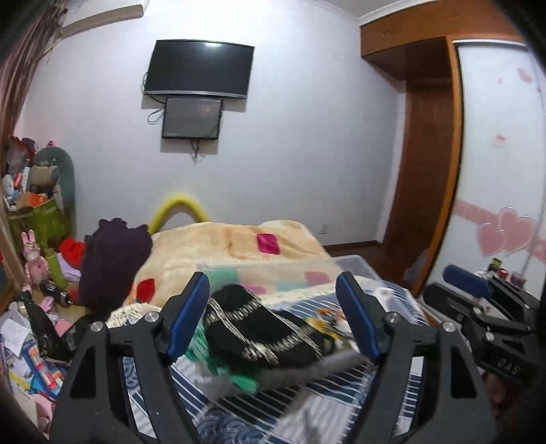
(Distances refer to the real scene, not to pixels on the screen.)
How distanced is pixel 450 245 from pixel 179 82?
2.052m

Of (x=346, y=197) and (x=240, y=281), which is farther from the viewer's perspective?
(x=346, y=197)

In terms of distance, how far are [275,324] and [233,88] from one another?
147.0cm

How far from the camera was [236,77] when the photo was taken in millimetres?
1186

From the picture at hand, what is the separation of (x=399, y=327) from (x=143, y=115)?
1592mm

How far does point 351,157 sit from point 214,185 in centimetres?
126.2

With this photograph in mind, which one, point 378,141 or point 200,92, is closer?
point 200,92

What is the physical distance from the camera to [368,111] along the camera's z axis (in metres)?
1.704

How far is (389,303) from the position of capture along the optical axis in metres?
0.241

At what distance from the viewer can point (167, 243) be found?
0.699 metres

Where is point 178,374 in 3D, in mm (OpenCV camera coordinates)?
(-111, 180, 180)

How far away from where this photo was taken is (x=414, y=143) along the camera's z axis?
1.750m

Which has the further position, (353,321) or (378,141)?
(378,141)

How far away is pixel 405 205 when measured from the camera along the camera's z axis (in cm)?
192.5

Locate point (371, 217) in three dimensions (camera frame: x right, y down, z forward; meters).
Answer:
(1.100, -0.044, 2.187)

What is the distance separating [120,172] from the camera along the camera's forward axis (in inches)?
46.14

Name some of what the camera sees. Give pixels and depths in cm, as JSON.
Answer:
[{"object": "wooden wardrobe", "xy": [426, 204], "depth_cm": 166.3}, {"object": "purple garment", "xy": [112, 257], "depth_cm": 53.0}, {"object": "cream blanket", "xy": [231, 246], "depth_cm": 73.2}]

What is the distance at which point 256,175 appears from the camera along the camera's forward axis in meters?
1.559
